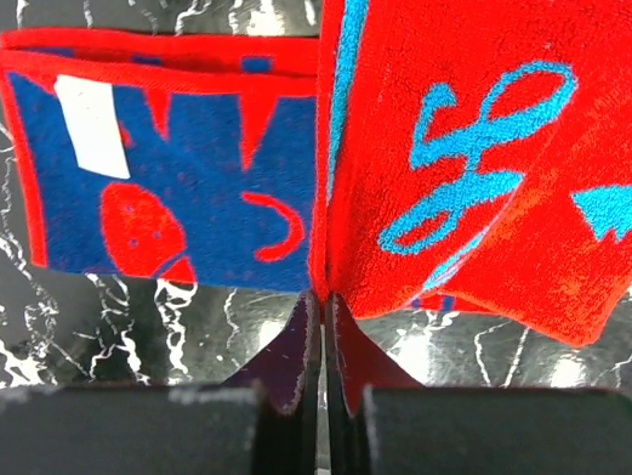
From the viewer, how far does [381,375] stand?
83 millimetres

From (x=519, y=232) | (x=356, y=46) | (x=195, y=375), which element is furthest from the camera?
(x=195, y=375)

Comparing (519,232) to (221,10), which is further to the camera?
(221,10)

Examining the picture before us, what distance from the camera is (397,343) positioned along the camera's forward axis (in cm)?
28.0

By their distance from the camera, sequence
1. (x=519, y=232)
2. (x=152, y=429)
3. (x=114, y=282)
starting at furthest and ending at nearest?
(x=114, y=282) → (x=519, y=232) → (x=152, y=429)

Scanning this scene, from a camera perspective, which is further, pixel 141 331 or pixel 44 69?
pixel 141 331

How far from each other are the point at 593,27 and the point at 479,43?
0.035 m

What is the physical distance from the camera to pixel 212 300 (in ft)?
0.949

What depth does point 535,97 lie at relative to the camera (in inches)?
5.68

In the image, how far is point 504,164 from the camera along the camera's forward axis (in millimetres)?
147

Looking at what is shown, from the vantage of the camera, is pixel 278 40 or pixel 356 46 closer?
pixel 356 46

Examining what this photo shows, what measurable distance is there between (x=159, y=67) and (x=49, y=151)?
0.268 ft

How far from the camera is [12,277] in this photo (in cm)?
31.0

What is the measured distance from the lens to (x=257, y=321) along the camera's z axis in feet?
0.953

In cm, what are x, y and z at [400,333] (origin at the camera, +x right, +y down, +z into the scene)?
(5.0, 5.6, 27.6)

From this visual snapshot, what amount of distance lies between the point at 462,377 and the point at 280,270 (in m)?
0.130

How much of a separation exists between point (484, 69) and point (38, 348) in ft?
1.125

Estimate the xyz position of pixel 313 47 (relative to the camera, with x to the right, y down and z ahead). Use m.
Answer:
(-0.001, -0.082, 0.207)

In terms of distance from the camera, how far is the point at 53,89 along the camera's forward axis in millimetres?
229

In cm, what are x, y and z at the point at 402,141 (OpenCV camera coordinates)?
(2.6, -2.8, 14.1)

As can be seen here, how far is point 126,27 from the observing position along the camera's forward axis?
219 mm

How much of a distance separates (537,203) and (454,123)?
5.3 centimetres

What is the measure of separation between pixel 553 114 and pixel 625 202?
5.0 centimetres
